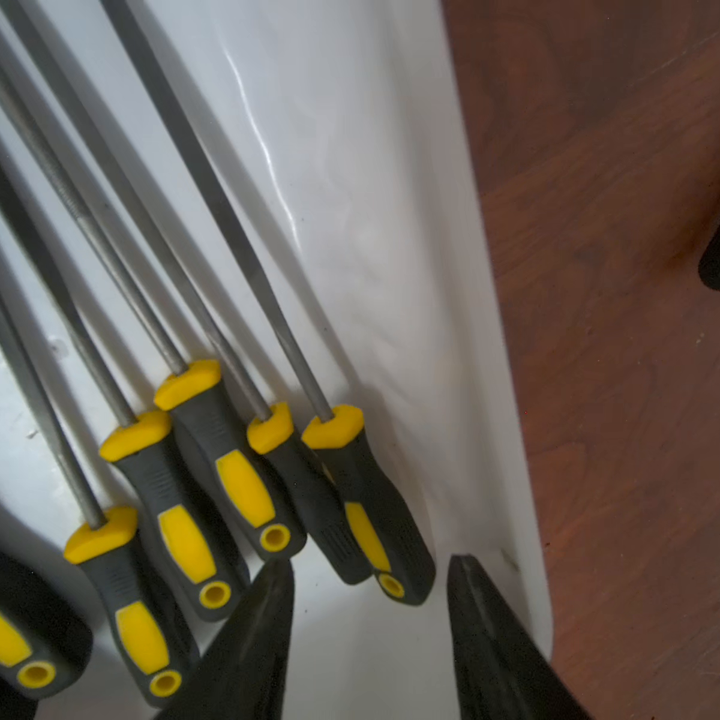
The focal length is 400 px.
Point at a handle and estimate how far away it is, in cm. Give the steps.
Position in the image: (383, 526)
Endpoints: (329, 421), (424, 599)
Size in pixels = sqrt((424 - 329)^2 + (599 - 421)^2) = 202 px
Real size: about 5.9 cm
Depth = focal length * real size / size in pixels = 400 * 5.9 / 202 = 11.7 cm
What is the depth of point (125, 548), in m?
0.108
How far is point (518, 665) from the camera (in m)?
0.062
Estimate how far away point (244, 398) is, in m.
0.114
